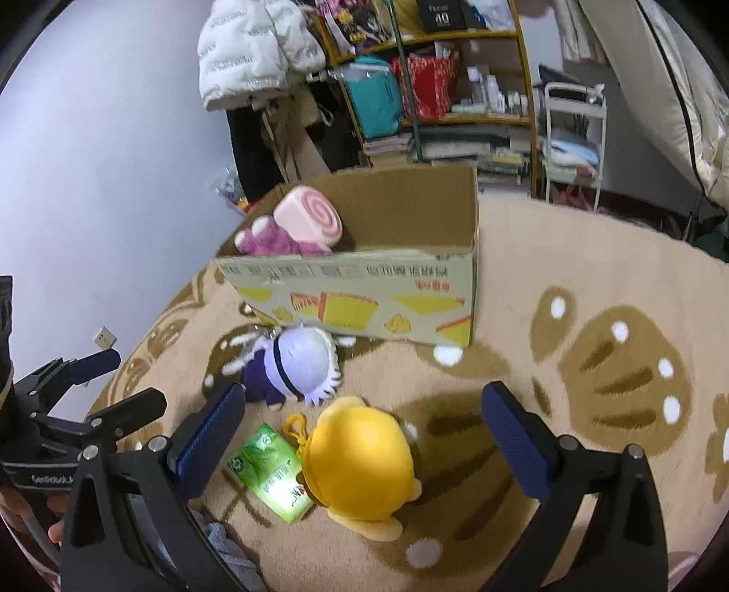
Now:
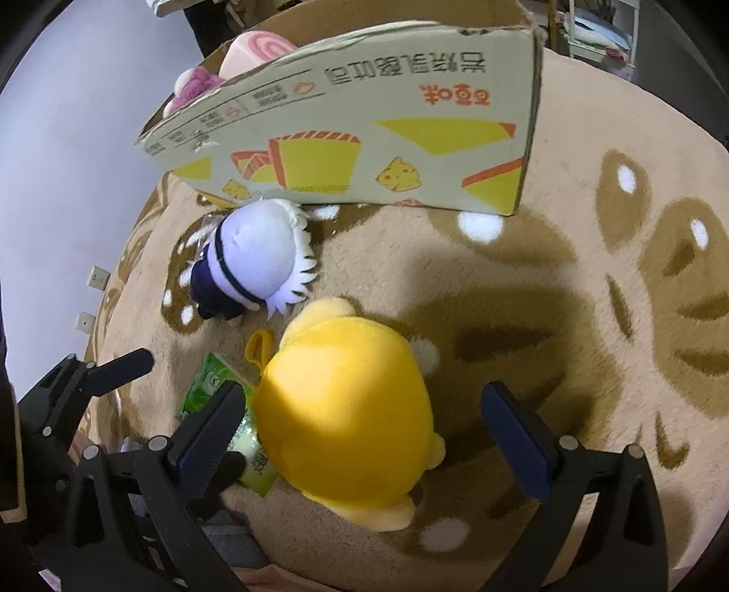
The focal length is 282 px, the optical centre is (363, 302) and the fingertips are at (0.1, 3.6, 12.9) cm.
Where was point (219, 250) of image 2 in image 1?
[277, 356]
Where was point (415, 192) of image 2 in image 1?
[407, 333]
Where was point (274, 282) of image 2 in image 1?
[313, 383]
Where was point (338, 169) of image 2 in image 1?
[361, 316]
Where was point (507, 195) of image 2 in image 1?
[463, 335]
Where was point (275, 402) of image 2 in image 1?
[320, 450]
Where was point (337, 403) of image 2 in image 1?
[357, 451]
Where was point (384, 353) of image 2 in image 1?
[385, 426]
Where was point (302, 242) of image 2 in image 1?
[333, 360]
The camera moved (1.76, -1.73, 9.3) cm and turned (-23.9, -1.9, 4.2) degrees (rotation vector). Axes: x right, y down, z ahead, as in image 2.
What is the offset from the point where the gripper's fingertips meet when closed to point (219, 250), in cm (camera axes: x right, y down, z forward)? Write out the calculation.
In image 1: (277, 356)
Lens distortion: too large to triangulate
Depth by eye ≈ 15.2 cm
Right of the camera ≈ -8.7 cm
Down from the camera ≈ -3.1 cm
Offset = (right, down, depth) − fingertips = (-8.7, -3.1, 15.2) − (0.1, 3.6, 12.9) = (-8.8, -6.7, 2.3) cm
Between the fingers? no
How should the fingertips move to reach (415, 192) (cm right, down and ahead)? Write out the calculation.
In image 1: (407, 333)
Lens distortion: too large to triangulate
Depth by eye ≈ 14.8 cm
Right of the camera ≈ 3.0 cm
Down from the camera ≈ -6.2 cm
Offset = (right, down, depth) − fingertips = (3.0, -6.2, 14.8) − (0.1, 3.6, 12.9) = (2.9, -9.8, 1.9) cm
Between the fingers? no
